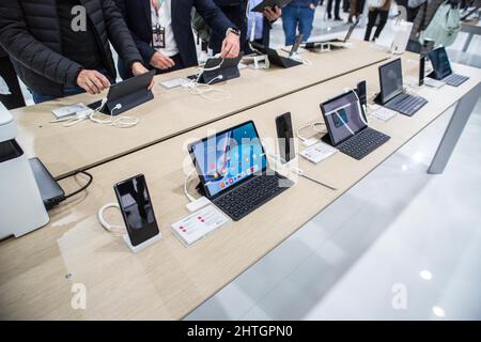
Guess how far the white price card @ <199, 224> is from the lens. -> Around 95.8 centimeters.
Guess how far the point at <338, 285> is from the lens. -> Around 155.1 centimeters.
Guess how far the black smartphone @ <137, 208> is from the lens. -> Around 86.7 centimeters.
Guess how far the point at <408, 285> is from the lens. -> Around 156.7 centimeters.
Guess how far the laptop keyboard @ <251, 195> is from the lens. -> Around 106.8 centimeters.
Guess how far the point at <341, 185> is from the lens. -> Around 113.3 centimeters.
